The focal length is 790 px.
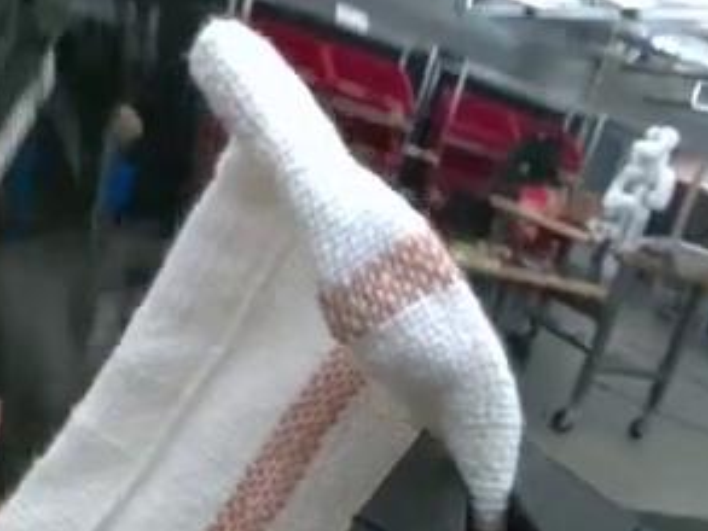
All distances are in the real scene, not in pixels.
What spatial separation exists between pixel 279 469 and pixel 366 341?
0.111ft

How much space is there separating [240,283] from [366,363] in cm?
3.5

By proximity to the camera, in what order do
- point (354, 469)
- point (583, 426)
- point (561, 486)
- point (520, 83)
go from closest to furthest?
point (561, 486) < point (354, 469) < point (583, 426) < point (520, 83)

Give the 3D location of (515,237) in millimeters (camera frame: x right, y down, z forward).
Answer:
(880, -145, 4208)

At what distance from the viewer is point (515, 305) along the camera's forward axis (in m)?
4.354

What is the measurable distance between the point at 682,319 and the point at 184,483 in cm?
445.0

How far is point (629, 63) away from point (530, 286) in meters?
2.502

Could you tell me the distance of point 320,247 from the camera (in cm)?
9.7

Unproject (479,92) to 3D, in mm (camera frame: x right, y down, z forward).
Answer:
(815, -1102, 5075)

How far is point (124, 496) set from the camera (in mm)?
125

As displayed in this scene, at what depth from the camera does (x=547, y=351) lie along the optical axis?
472.3 centimetres

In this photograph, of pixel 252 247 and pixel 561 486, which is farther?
pixel 252 247

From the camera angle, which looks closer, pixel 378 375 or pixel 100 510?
pixel 378 375

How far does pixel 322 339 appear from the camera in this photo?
4.58 inches

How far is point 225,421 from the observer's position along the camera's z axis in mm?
122

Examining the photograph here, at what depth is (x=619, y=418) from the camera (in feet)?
14.589

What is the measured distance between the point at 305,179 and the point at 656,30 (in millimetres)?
5810

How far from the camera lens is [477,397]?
0.299 ft

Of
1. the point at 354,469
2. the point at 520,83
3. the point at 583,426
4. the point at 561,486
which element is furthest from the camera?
the point at 520,83

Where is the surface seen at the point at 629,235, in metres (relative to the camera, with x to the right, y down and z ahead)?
(1.345, -0.144, 3.754)

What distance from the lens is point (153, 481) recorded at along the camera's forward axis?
12.4 centimetres

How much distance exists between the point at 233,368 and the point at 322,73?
469.3 cm

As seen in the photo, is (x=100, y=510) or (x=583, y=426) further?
(x=583, y=426)
